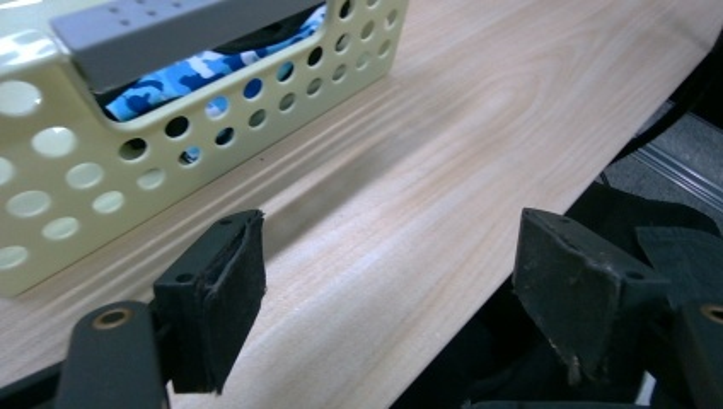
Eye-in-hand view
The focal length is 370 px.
I'd like to know which is nearer the camera: the spot at (512, 385) or the basket at (67, 179).
The basket at (67, 179).
Seen from the camera, which is farther off, the spot at (328, 276) or the spot at (87, 86)?
The spot at (328, 276).
How far does the spot at (607, 154) sit from the basket at (67, 179)?
22.9 centimetres.
